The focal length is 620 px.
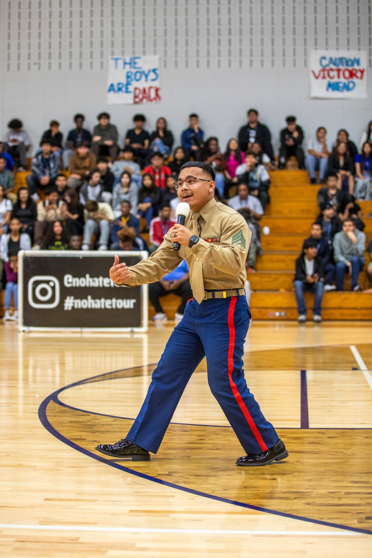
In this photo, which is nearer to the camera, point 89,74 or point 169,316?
point 169,316

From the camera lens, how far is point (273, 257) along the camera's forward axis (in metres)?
12.6

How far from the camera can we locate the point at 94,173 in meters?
13.2

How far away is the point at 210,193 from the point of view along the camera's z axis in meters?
3.55

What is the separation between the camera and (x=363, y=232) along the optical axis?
12.8 metres

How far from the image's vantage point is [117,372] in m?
6.45

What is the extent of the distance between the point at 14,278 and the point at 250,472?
9050mm

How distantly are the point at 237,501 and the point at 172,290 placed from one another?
8.23 meters

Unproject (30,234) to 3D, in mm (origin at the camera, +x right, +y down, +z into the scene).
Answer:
(-3133, -897, 12445)

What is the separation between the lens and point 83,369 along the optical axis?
6602mm

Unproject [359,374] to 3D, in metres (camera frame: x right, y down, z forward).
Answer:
(1.79, 0.98, 6.38)

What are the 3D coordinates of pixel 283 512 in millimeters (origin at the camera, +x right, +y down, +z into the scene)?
(446, 1065, 2814)

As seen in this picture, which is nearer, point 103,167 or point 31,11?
point 103,167

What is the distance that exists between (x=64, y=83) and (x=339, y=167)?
7.62 meters

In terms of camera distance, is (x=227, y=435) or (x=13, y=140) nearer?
(x=227, y=435)

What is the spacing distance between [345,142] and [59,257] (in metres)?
7.87

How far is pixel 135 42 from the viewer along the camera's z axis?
1617cm

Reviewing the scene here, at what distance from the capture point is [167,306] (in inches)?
460

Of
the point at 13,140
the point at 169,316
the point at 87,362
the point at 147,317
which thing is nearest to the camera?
the point at 87,362

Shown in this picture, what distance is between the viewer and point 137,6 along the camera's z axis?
16000 millimetres

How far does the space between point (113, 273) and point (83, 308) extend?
6.20 meters

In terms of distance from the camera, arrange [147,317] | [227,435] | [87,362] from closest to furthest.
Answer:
[227,435]
[87,362]
[147,317]

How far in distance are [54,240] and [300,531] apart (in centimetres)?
981
